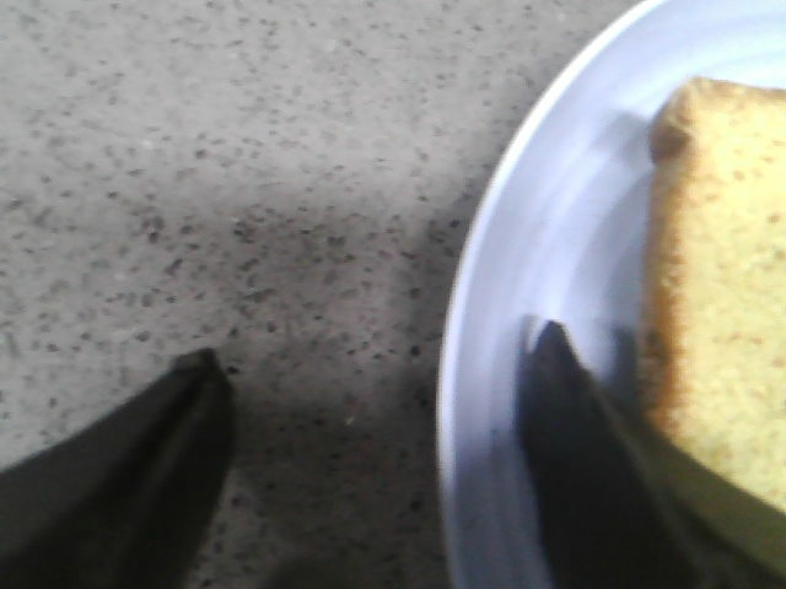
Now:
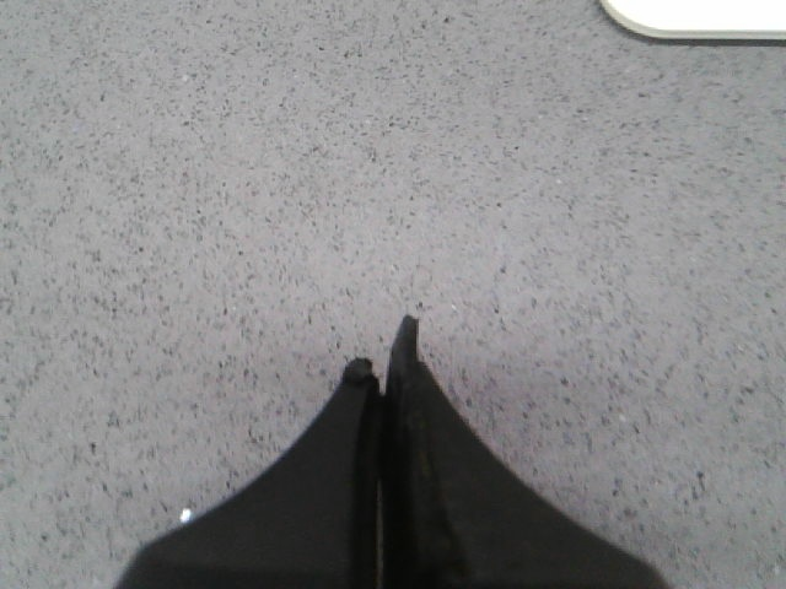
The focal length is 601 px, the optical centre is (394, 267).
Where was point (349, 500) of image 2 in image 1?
on the gripper
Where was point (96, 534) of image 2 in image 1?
out of view
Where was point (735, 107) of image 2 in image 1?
out of view
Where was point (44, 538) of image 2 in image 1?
out of view
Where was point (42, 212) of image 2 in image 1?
out of view
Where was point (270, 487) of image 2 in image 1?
on the gripper
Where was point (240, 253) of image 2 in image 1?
out of view
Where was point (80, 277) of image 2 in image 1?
out of view
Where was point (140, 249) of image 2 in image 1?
out of view
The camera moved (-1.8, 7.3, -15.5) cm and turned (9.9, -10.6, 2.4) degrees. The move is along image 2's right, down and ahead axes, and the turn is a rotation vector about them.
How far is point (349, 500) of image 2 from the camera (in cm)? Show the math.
Same point in image 1: it moves with the camera, so can't triangulate
Estimated depth ≈ 7.0 cm
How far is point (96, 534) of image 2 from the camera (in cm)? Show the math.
Same point in image 1: out of view, so can't triangulate
Estimated depth ≈ 23.4 cm
